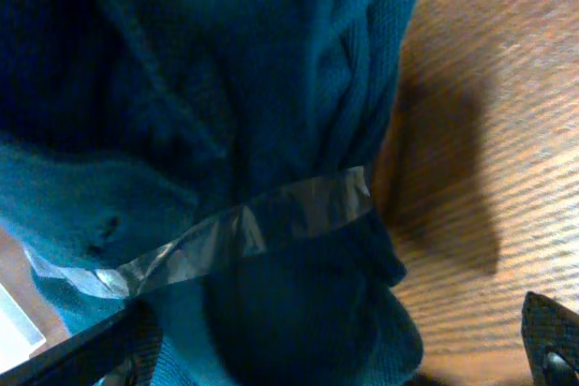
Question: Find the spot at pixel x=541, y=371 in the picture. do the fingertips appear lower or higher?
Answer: Higher.

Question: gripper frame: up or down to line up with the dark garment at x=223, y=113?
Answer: Up.

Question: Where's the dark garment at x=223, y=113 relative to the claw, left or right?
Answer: Left.

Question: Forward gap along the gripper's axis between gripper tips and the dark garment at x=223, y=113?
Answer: Approximately 0.9 cm.

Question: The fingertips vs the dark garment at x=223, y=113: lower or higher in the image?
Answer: Lower.

